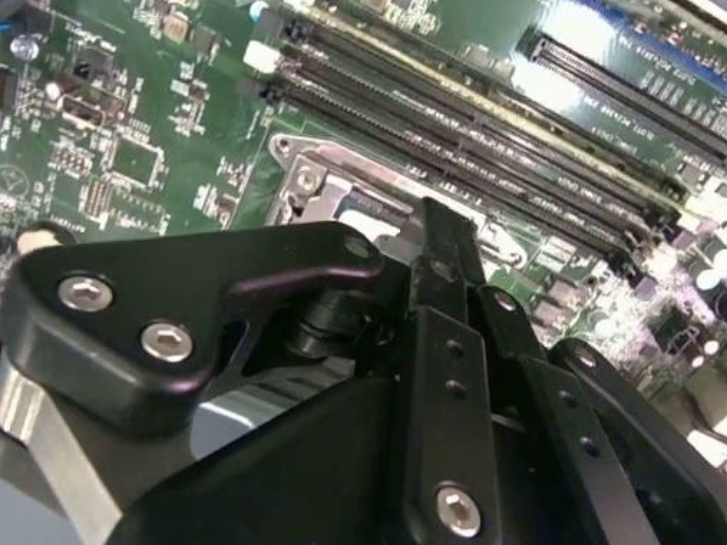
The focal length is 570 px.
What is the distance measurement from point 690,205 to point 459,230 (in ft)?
0.28

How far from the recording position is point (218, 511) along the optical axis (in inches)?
2.41

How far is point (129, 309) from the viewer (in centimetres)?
7.6

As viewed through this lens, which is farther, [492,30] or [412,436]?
[492,30]

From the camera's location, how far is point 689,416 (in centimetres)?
22.1

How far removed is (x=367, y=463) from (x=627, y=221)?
0.16 metres

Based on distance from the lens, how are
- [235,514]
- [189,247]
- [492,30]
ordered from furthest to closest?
[492,30] > [189,247] > [235,514]

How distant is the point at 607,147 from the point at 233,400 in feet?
0.62

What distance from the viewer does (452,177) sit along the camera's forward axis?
0.652ft

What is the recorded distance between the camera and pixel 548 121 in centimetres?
18.7

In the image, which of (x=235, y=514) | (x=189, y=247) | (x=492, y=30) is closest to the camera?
(x=235, y=514)

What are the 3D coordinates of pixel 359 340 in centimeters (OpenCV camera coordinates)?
(-0.1, 1.4, 11.6)

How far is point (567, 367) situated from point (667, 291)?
127 mm

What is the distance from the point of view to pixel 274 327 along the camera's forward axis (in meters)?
0.11

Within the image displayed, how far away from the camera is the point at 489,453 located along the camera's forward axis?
0.247ft

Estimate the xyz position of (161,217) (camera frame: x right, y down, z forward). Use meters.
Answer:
(-0.076, -0.021, 0.219)

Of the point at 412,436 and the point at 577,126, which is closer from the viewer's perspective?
the point at 412,436

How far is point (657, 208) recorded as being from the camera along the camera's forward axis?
19.6 cm

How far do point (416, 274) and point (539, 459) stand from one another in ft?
0.15

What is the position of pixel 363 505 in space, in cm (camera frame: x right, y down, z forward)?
(0.0, 2.8, 6.9)

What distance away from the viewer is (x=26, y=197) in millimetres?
220

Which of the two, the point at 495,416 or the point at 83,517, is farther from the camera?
the point at 495,416

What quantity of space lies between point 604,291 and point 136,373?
0.19m
